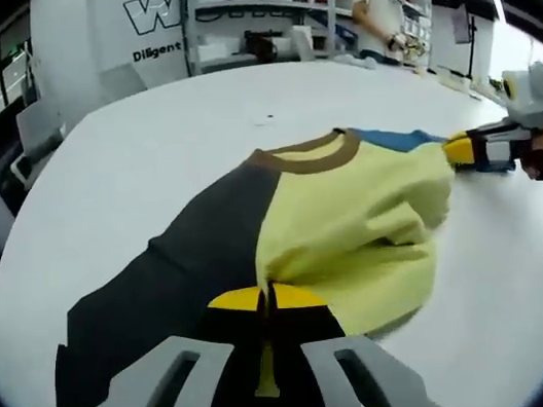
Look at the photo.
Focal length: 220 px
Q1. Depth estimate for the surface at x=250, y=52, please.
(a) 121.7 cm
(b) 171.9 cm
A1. b

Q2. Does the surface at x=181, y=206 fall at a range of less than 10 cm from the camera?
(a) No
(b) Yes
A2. a

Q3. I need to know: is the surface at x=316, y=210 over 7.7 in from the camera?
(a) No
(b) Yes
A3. a

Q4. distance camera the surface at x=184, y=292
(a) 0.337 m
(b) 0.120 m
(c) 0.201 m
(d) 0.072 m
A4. b

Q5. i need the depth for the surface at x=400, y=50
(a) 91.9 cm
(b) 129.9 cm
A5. a

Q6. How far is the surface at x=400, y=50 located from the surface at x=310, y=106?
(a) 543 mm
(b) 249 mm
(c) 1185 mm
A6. c

